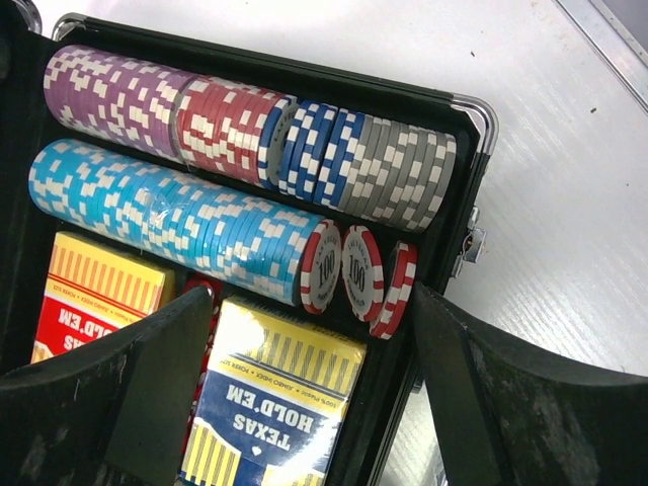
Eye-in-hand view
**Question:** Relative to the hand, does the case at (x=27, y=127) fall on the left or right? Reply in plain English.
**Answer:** From the hand's current position, the case at (x=27, y=127) is to the left.

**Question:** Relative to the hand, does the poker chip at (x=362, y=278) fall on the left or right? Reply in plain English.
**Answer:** From the hand's current position, the poker chip at (x=362, y=278) is to the right.

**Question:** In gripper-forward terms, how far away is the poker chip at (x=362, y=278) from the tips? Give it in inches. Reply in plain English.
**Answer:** Ignoring sideways offset, the poker chip at (x=362, y=278) is ahead of the fingertips along the gripper's axis by 0.3 inches.

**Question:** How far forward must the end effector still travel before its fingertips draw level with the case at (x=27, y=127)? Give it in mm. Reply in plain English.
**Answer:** Along the tool axis, the case at (x=27, y=127) sits beyond the tool tip by 82 millimeters.

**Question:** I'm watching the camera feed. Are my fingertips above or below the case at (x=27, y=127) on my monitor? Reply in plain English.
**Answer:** In the photo, the fingertips are below the case at (x=27, y=127).

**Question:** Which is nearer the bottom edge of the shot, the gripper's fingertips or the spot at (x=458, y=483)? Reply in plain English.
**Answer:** The spot at (x=458, y=483) is closer to the bottom edge than the gripper's fingertips.

